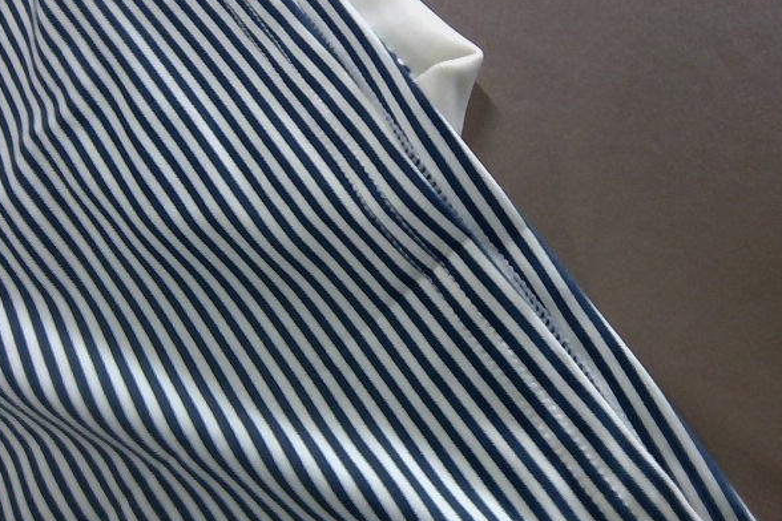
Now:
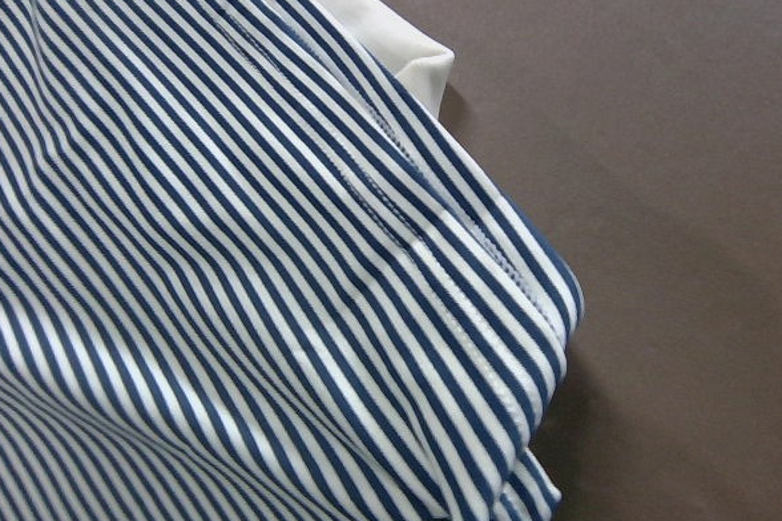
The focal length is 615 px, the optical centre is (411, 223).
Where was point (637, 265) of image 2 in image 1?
[691, 287]
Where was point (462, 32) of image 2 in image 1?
[503, 22]
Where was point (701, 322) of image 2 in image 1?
[761, 355]
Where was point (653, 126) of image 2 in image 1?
[714, 134]
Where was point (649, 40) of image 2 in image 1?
[712, 39]
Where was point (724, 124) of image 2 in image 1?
out of view
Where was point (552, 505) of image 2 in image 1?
out of view
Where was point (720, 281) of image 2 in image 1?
out of view
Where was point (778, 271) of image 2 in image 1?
out of view
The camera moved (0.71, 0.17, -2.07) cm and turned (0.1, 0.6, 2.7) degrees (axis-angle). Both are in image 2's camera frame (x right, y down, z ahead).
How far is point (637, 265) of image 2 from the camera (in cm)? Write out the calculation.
Match in image 1: (691, 287)
Lens distortion: small
Without the rotation = (691, 287) rotated by (-0.1, -0.6, -2.7) degrees = (686, 275)
Disparity in x = 686 - 637 = 49 px
Pixels from centre = 686 - 411 = 275 px
Depth = (focal length * move right - pixels from centre * move ahead) / disparity = (615 * 0.71 - 275 * (-2.07)) / 49 = (436.65 - (-569.25)) / 49 = 1005.9 / 49 = 20.5 cm
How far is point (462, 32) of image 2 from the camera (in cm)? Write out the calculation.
Match in image 1: (503, 22)
Lens distortion: small
Without the rotation = (503, 22) rotated by (-0.1, -0.6, -2.7) degrees = (487, 20)
Disparity in x = 487 - 462 = 25 px
Pixels from centre = 487 - 411 = 76 px
Depth = (focal length * move right - pixels from centre * move ahead) / disparity = (615 * 0.71 - 76 * (-2.07)) / 25 = (436.65 - (-157.32)) / 25 = 593.97 / 25 = 23.8 cm
